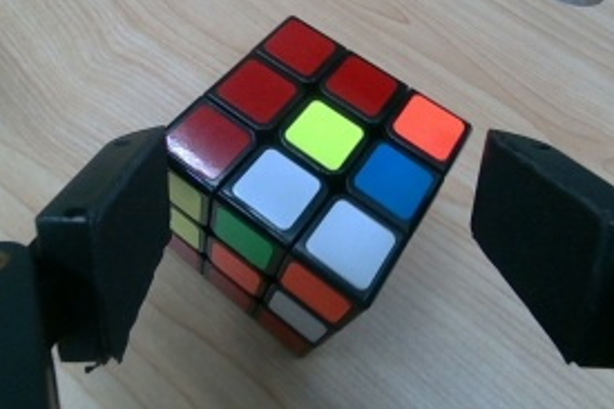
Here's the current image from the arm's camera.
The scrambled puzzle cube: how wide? Roughly 46 millimeters.
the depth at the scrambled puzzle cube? Roughly 89 millimeters.
